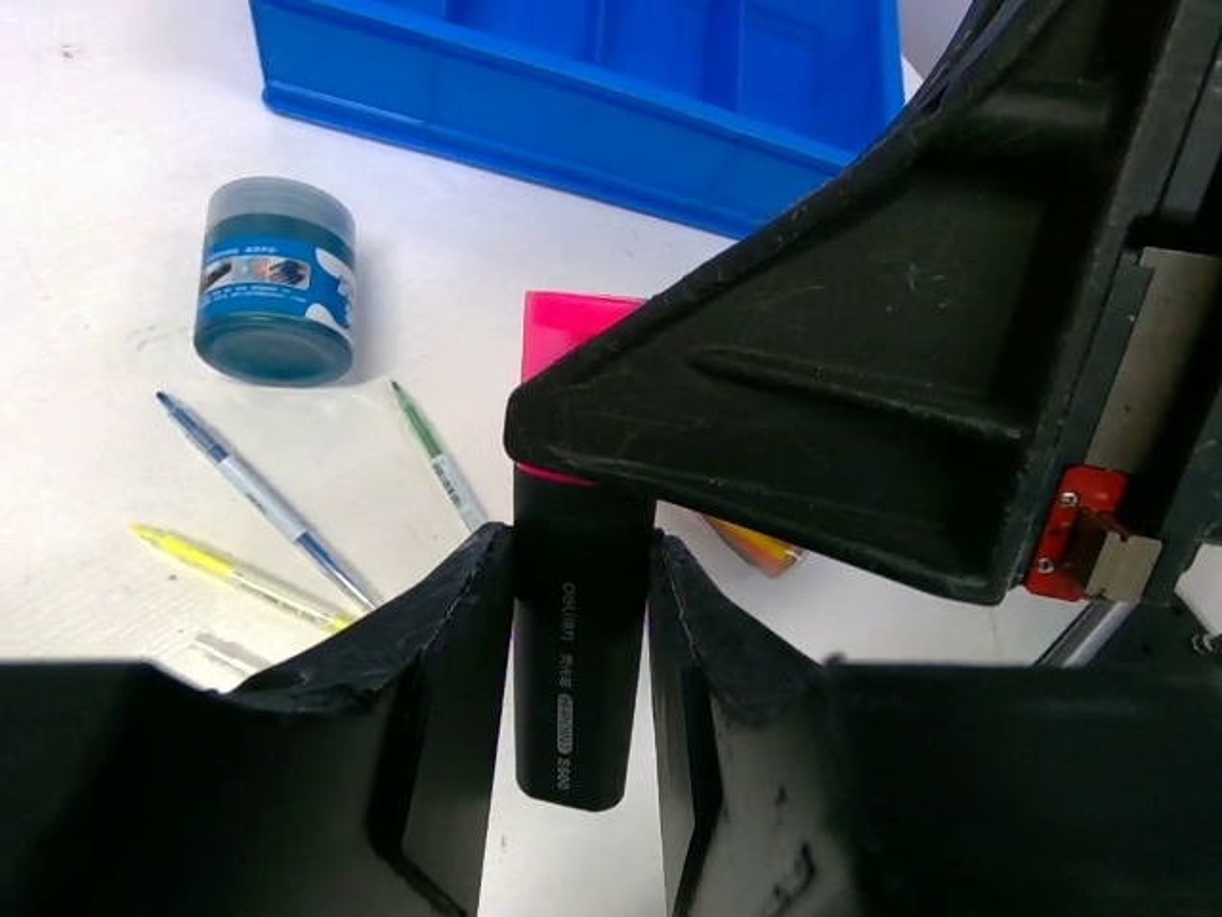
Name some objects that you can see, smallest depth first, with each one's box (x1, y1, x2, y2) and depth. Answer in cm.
- blue glue jar: [195, 178, 355, 386]; 30.1 cm
- yellow pen: [132, 525, 355, 632]; 32.1 cm
- blue pen: [157, 392, 380, 609]; 32.8 cm
- green pen: [390, 380, 487, 531]; 35.7 cm
- blue plastic tray: [252, 0, 903, 237]; 37.4 cm

